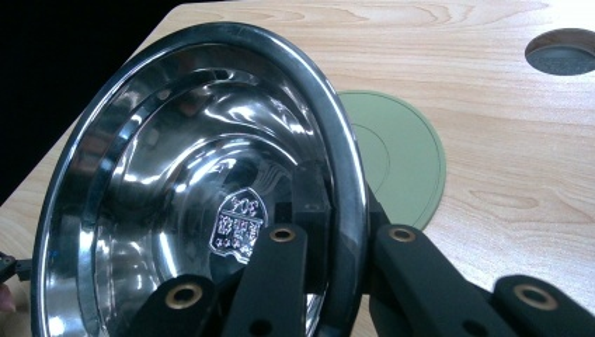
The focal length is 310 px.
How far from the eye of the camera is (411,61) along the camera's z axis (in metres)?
0.277

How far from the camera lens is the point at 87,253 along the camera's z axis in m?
0.162

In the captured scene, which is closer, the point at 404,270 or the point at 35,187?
the point at 404,270

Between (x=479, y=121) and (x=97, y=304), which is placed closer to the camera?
(x=97, y=304)

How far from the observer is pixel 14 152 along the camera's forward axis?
20.89 inches

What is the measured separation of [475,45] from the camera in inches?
10.23

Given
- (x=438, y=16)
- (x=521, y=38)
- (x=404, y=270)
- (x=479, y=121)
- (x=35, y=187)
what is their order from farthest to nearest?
(x=35, y=187) > (x=438, y=16) > (x=521, y=38) > (x=479, y=121) > (x=404, y=270)

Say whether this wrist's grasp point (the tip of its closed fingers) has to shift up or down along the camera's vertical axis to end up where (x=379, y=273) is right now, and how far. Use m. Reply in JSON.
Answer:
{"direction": "down", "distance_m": 0.018}

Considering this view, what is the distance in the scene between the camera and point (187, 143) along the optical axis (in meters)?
0.175

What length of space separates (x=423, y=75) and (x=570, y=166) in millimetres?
126

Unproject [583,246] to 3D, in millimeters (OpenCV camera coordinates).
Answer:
(158, 43, 167)

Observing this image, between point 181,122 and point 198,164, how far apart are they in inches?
1.00

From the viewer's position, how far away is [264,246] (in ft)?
0.220

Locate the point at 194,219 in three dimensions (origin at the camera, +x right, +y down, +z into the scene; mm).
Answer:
(-58, 29, 172)

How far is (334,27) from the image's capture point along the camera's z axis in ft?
1.123

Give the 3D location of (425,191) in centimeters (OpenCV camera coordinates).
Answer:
(8.9, 1.6, 20.9)

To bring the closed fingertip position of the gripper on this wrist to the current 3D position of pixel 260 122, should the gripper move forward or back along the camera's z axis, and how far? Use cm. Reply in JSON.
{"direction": "forward", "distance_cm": 4.3}

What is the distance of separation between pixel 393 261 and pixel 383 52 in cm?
27.4

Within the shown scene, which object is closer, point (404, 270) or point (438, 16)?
point (404, 270)

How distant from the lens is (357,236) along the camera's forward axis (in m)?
0.076

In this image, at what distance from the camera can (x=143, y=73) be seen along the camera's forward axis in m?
0.148

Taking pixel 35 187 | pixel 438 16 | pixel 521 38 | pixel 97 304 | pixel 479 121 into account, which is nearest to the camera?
pixel 97 304

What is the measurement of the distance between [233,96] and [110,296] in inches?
4.84

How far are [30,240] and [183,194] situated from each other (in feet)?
0.998

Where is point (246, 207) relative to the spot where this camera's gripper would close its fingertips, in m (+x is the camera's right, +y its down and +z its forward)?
(-0.036, 0.014, 0.049)

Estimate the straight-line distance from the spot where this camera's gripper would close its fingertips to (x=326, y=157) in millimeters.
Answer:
29

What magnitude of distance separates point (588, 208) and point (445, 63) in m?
0.149
